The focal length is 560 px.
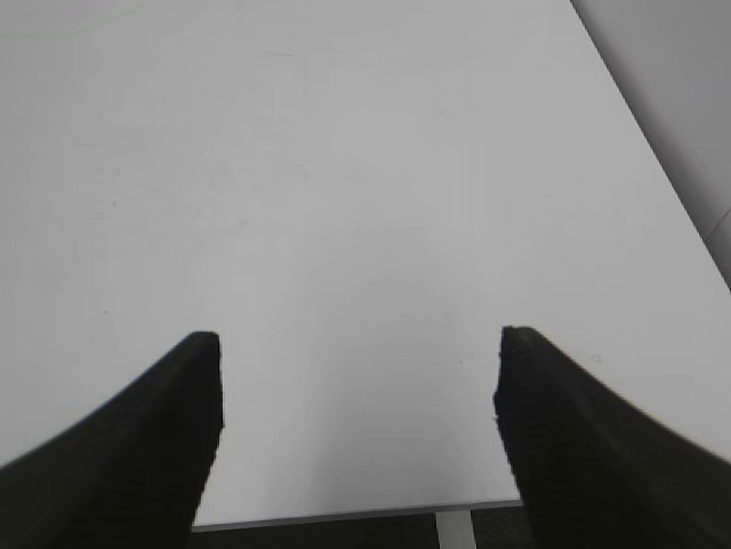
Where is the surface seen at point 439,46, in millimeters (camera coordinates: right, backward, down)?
(74, -584, -215)

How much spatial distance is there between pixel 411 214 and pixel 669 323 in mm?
204

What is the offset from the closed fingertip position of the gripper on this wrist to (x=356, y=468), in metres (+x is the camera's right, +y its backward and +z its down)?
(-0.006, -0.218, 0.104)

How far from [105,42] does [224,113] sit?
16.6 cm

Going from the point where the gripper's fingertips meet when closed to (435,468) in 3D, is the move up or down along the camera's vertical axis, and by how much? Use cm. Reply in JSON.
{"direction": "down", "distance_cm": 10.4}

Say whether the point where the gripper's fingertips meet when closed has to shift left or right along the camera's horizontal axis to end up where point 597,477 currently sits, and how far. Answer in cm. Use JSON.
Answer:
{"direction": "right", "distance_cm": 3.2}

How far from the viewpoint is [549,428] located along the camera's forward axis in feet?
0.309

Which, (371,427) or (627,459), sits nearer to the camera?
(627,459)

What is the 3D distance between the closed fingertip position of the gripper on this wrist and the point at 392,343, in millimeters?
269

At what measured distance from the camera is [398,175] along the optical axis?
478 mm

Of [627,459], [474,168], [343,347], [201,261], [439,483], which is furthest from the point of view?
[474,168]

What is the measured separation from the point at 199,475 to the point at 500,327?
1.039 ft

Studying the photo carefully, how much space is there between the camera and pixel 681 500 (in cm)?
6.3

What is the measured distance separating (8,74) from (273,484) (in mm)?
466

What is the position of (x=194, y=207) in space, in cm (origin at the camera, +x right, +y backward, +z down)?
(-13.9, -45.1, -3.7)

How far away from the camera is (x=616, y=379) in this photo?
0.377 m

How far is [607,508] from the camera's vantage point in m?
0.074

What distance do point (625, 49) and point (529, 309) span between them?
343 mm

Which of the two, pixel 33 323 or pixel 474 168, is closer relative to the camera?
pixel 33 323

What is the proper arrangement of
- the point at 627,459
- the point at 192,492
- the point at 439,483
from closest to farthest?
the point at 627,459, the point at 192,492, the point at 439,483

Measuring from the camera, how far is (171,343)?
1.254 ft

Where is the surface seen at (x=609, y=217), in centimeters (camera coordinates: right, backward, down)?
(19.6, -45.8, -2.9)

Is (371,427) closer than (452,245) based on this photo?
Yes

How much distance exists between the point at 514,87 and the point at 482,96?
0.116ft

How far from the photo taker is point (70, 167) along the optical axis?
472 millimetres

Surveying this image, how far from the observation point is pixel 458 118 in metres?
0.522

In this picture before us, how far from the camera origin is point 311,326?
15.45 inches
